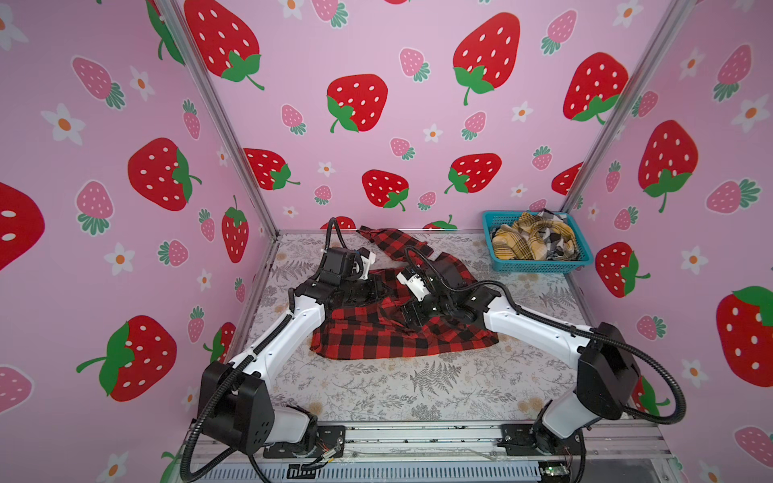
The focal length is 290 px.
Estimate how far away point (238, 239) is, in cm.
100.5
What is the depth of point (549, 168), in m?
1.055
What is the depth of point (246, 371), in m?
0.432
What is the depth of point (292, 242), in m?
1.202
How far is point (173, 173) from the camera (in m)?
0.721
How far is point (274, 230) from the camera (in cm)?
124.3
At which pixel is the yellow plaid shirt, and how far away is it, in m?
(531, 238), 1.077 m
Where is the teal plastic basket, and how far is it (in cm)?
(543, 241), 106.9 cm
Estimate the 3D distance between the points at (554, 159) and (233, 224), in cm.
112.4
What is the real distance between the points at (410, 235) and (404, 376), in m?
0.573
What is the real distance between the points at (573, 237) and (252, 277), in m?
1.206
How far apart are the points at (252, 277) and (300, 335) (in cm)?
71.7
